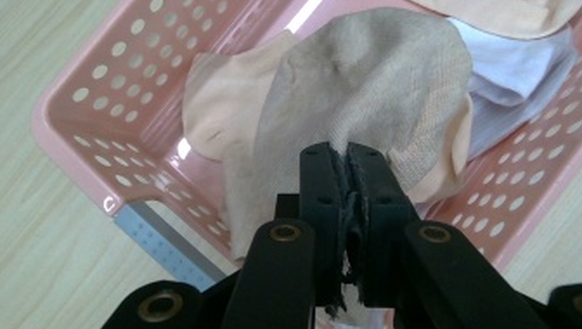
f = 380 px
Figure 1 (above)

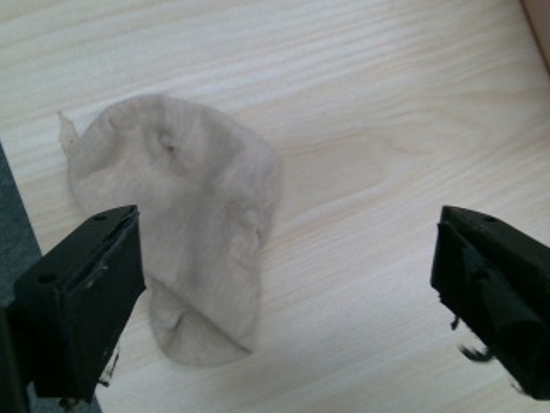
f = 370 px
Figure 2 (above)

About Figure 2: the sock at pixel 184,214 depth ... 18 cm
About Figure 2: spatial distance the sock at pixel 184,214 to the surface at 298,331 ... 8 cm
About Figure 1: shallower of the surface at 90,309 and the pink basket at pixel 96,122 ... The pink basket at pixel 96,122
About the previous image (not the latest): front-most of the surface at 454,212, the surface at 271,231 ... The surface at 271,231
